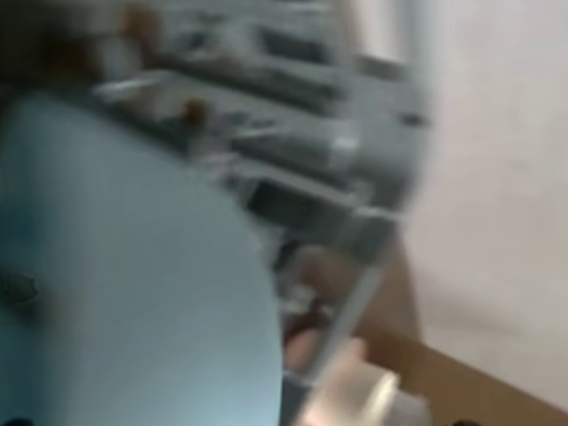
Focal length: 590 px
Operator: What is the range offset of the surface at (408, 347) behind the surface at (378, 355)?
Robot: That's about 21.2 centimetres.
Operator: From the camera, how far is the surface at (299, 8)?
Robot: 25.9 centimetres or so.
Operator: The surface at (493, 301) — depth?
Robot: About 78.4 centimetres from the camera.
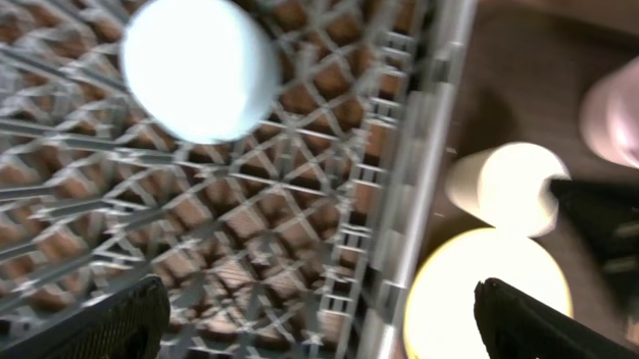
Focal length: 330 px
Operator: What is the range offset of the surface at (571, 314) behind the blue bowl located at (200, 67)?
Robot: That's about 13.6 centimetres.
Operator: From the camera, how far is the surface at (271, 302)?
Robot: 33.9 centimetres or so.
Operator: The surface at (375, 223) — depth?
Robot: About 32.5 centimetres from the camera.
